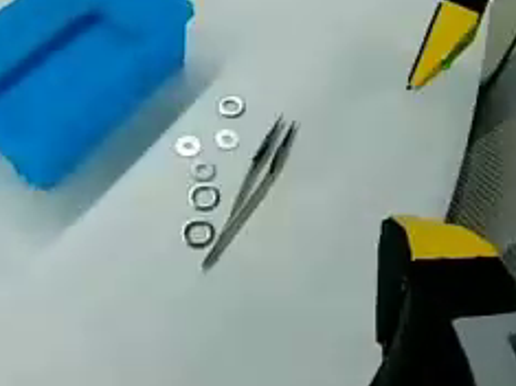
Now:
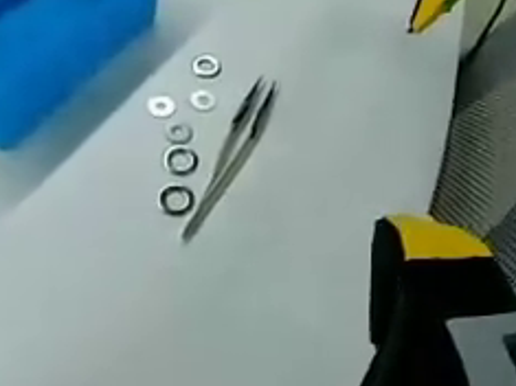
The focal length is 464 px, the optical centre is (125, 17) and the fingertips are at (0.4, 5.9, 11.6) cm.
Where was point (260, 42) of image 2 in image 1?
[281, 83]
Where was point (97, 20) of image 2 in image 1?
[130, 65]
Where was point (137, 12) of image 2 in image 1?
[166, 56]
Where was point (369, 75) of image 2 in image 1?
[383, 116]
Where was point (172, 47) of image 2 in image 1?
[199, 89]
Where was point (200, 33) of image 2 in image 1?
[226, 75]
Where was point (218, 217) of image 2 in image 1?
[236, 248]
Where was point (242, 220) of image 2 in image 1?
[259, 251]
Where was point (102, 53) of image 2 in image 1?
[134, 97]
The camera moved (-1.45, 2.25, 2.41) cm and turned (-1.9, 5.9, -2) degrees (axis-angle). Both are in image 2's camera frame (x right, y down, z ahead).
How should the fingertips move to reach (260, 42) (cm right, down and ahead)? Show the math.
Same point in image 1: (281, 83)
Lens distortion: too large to triangulate
Depth ≈ 32.5 cm
Right of the camera ≈ 9.7 cm
Down from the camera ≈ 1.8 cm
Offset = (right, down, depth) - fingertips = (9.7, 1.8, 32.5) - (0.4, 5.9, 11.6) = (9.3, -4.1, 20.9) cm
Would the fingertips close on that exact spot? no
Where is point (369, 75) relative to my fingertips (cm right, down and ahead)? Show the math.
Same point in image 1: (383, 116)
Lens distortion: too large to triangulate
Depth ≈ 29.9 cm
Right of the camera ≈ 17.5 cm
Down from the camera ≈ 4.2 cm
Offset = (right, down, depth) - fingertips = (17.5, 4.2, 29.9) - (0.4, 5.9, 11.6) = (17.1, -1.7, 18.3) cm
Would the fingertips close on that exact spot? no
